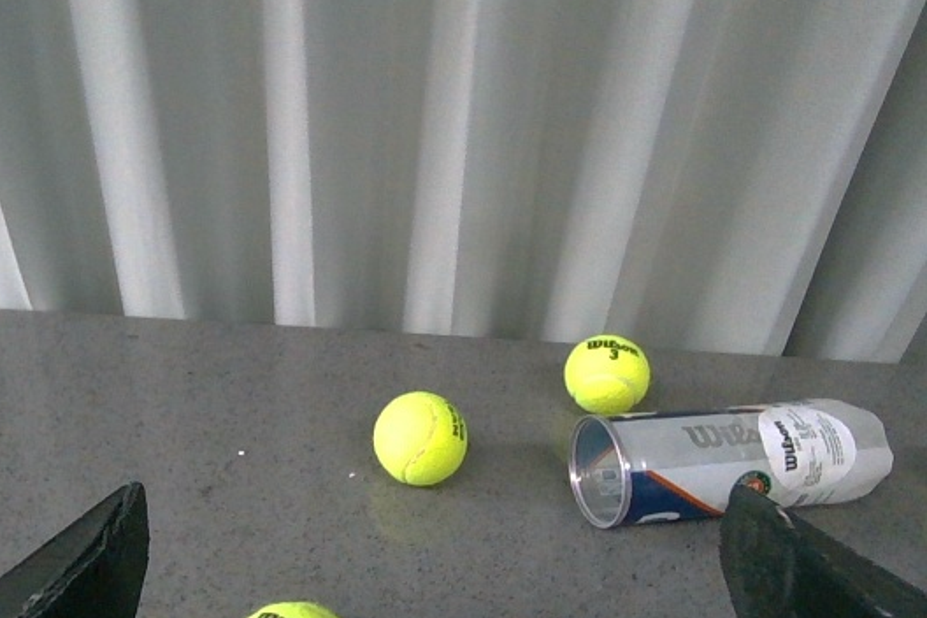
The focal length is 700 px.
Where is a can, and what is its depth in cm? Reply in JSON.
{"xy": [725, 464], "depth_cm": 44.8}
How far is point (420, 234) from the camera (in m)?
0.649
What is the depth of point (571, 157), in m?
0.616
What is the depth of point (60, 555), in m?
0.081
